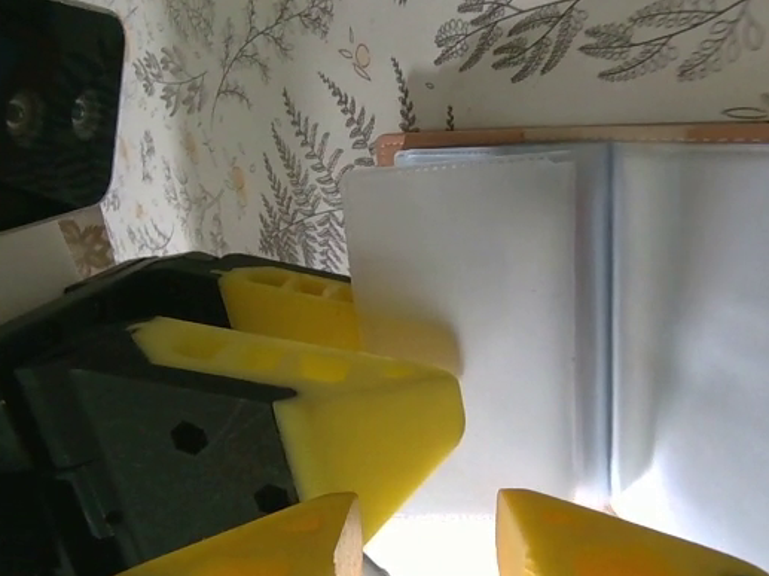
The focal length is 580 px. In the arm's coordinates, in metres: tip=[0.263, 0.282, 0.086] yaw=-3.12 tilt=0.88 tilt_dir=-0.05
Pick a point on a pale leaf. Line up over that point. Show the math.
Pale leaf: pixel (463, 268)
Where the gripper would land: (646, 382)
Offset right in the image ≈ -0.033 m
Offset up in the image ≈ 0.025 m
Image right, in the arm's axes = (cos(yaw), sin(yaw)) = (cos(-3.12), sin(-3.12)) = (-1.000, -0.022)
Image up, in the arm's axes = (-sin(yaw), cos(yaw)) = (0.022, -1.000)
Move = offset right × image right + offset up × image up = -0.033 × (-1.000, -0.022) + 0.025 × (0.022, -1.000) = (0.034, -0.024) m
New position = tip + move = (0.263, 0.282) + (0.034, -0.024) = (0.297, 0.258) m
Length of the move = √(0.034² + (-0.024)²) = 0.042 m
Lined up before the move (within 0.02 m)? 0.042 ≥ 0.02, so no
